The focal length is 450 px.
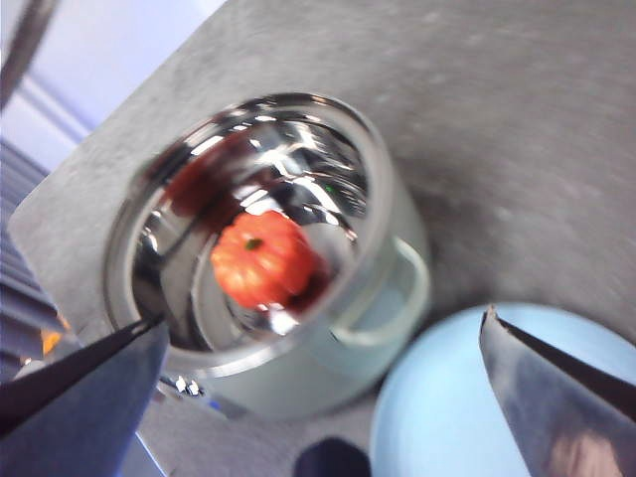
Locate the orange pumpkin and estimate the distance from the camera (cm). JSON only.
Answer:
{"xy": [259, 260], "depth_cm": 33.8}

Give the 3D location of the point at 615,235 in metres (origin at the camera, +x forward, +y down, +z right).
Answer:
(0.350, -0.002, 0.225)

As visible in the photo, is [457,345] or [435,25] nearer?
[457,345]

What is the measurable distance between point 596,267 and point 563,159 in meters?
0.11

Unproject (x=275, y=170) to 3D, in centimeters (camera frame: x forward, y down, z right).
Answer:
(41.5, -6.2, -4.7)

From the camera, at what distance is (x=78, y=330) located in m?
0.52

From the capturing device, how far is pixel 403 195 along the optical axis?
31.1 centimetres

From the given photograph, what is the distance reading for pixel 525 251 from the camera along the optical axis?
0.37 m

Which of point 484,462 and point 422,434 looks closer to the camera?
point 484,462

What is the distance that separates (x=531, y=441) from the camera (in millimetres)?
103

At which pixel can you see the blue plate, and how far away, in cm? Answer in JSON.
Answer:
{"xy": [447, 417], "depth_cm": 32.8}

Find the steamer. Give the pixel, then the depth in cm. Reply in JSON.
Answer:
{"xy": [394, 288], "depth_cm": 28.5}

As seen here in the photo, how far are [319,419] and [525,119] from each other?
0.34 m

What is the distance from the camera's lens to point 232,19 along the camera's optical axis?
78.4 centimetres

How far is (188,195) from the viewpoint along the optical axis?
403 millimetres

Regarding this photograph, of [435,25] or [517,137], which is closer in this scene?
[517,137]

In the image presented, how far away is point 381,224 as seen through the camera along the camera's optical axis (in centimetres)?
27.2

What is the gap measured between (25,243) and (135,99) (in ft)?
0.95

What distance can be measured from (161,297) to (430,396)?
22.7 cm

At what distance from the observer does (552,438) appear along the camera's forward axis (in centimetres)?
9.5
